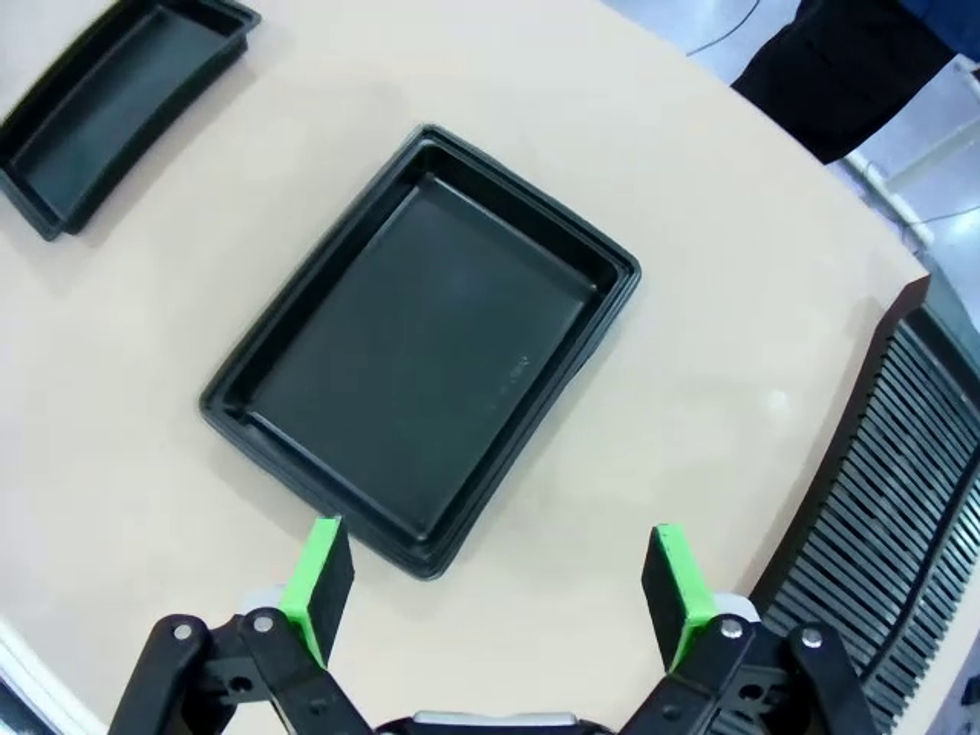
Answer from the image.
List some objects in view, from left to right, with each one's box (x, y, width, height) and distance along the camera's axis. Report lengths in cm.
black plastic tray: [0, 0, 260, 240], 27.5 cm
black plastic tray: [202, 127, 438, 450], 27.4 cm
black ribbed plastic rack: [752, 308, 228, 425], 27.1 cm

